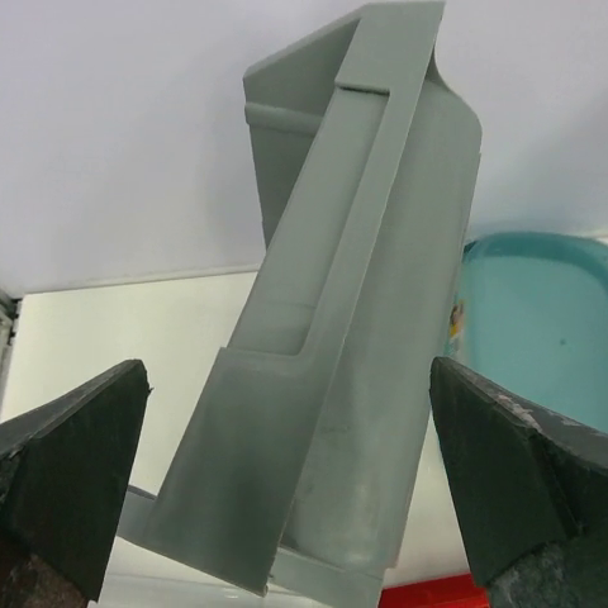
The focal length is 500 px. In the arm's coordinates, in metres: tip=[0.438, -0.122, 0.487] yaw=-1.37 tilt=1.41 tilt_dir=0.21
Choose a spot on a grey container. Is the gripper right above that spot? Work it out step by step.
Grey container: pixel (288, 487)
Where the gripper would land: (290, 397)
Offset right in the image: about -0.001 m
Offset up in the image: about -0.029 m
Image right, in the arm's axes = (cos(yaw), sin(yaw)) = (cos(-1.37), sin(-1.37)) = (0.199, -0.980)
Image up, in the arm's axes = (-sin(yaw), cos(yaw)) = (0.980, 0.199)
Move = offset right * image right + offset up * image up = -0.001 * (0.199, -0.980) + (-0.029) * (0.980, 0.199) = (-0.029, -0.005) m
Goal = tip + move = (0.438, -0.122) + (-0.029, -0.005) = (0.409, -0.127) m
Length of the move = sqrt((-0.029)^2 + (-0.005)^2) = 0.029 m
Lined up (within 0.02 m)? 0.029 >= 0.02, so no
